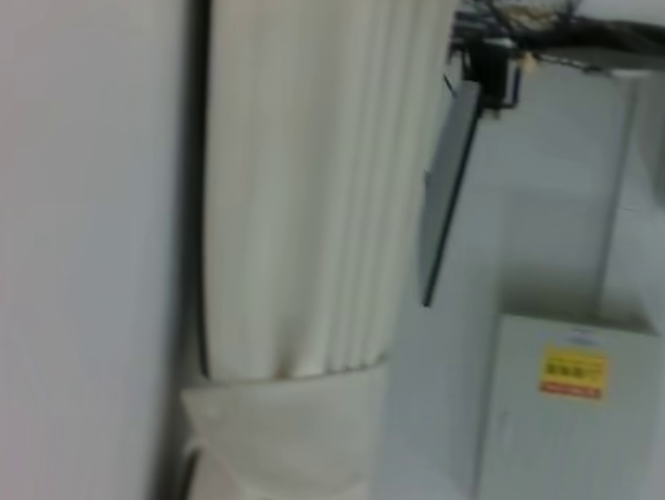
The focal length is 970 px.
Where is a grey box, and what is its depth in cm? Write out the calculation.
Location: (571, 426)
Edges: (485, 416), (649, 440)
Size in the image = √((649 − 485)² + (440 − 416)²) = 166 px
Actual size ≈ 57.0 cm
Distance from the camera = focal length × actual size ÷ size in the image = 970 × 57.0 ÷ 166 = 333.1 cm
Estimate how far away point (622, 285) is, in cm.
339.2
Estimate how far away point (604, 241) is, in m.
3.38
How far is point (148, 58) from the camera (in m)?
0.62
